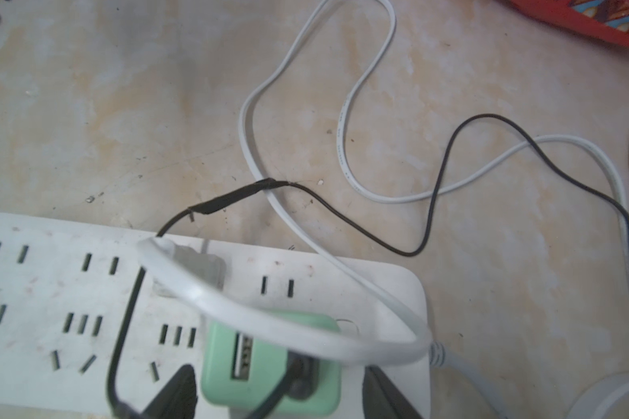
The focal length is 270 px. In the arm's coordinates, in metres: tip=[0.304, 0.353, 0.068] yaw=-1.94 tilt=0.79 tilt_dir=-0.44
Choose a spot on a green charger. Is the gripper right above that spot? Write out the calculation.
Green charger: at (225, 386)
Going straight down, the gripper lands at: (281, 363)
Error right in the picture: about -0.017 m
Error up in the picture: about -0.002 m
Picture right, in the arm's axes = (cos(yaw), sin(yaw)) = (cos(-1.94), sin(-1.94)) = (-0.361, -0.933)
Picture up, in the arm's axes = (-sin(yaw), cos(yaw)) = (0.933, -0.361)
Move = error right * picture right + error up * picture up = -0.017 * (-0.361, -0.933) + (-0.002) * (0.933, -0.361) = (0.004, 0.017) m
New position = tip + move = (0.304, 0.353) + (0.004, 0.017) = (0.308, 0.370) m
Length of the move = sqrt(0.004^2 + 0.017^2) = 0.017 m
Lined up (within 0.02 m)? 0.017 < 0.02, so yes
